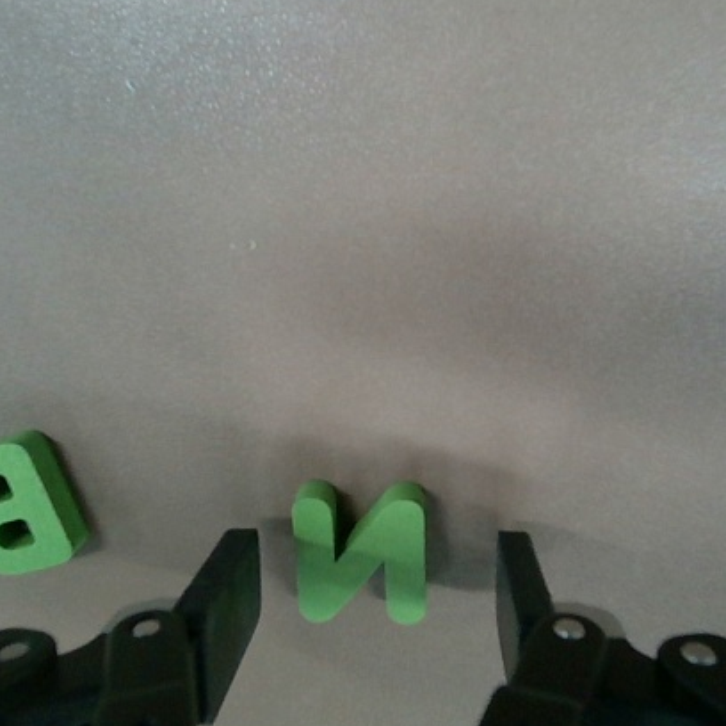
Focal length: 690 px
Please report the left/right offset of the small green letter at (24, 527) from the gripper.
Left: 85 mm.
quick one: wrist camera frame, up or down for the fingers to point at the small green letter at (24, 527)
Up.
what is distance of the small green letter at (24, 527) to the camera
~165 mm.
